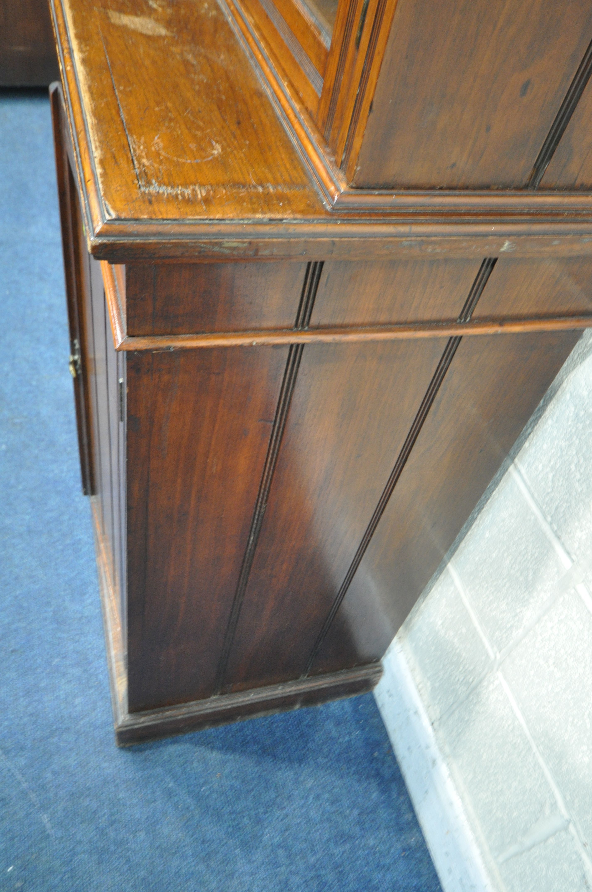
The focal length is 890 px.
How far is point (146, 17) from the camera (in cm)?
106.1
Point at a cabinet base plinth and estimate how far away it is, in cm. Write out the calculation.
Location: (214, 704)
Edge pixels: (110, 672), (372, 688)
Size in the image = √((372 − 110)² + (688 − 672)²) = 262 px
True size ≈ 45.0 cm
Depth = focal length × true size / size in the image = 890 × 45.0 / 262 = 152.9 cm
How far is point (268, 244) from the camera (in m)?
0.862
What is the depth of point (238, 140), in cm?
92.5
